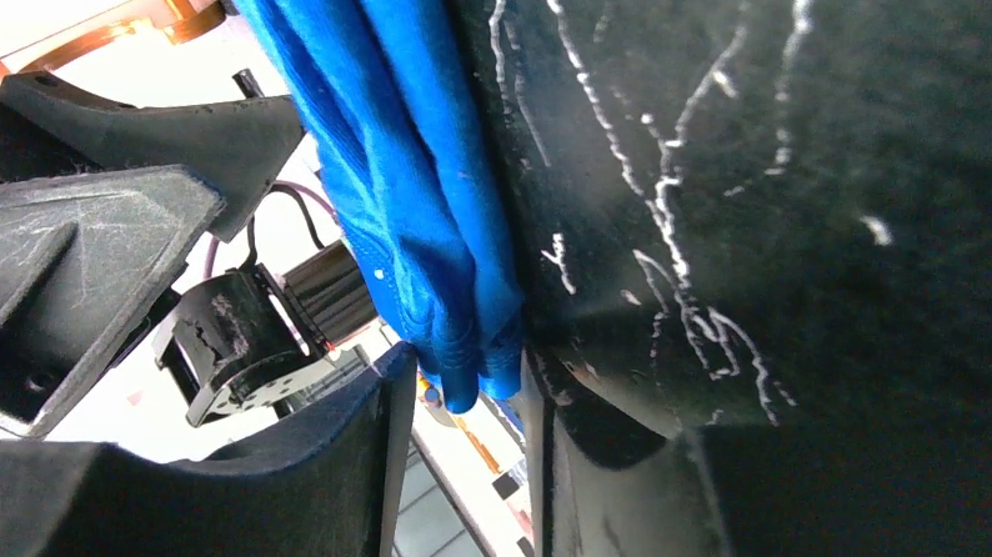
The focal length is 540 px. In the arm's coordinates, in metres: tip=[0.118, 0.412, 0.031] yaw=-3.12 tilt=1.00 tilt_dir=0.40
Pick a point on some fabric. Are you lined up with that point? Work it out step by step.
Fabric: pixel (356, 39)
Where the gripper would land if it went straight down: (512, 321)
Offset right in the picture ~ -0.027 m
Offset up in the picture ~ 0.086 m
Picture right, in the arm's axes = (cos(yaw), sin(yaw)) = (cos(-3.12), sin(-3.12)) = (-1.000, -0.022)
Picture up, in the arm's axes = (-sin(yaw), cos(yaw)) = (0.022, -1.000)
Move = offset right * picture right + offset up * picture up = -0.027 * (-1.000, -0.022) + 0.086 * (0.022, -1.000) = (0.029, -0.085) m
Goal = tip + move = (0.118, 0.412) + (0.029, -0.085) = (0.147, 0.327) m
Length of the move = sqrt(0.029**2 + (-0.085)**2) = 0.090 m
Lined up (within 0.02 m)? 0.090 >= 0.02, so no
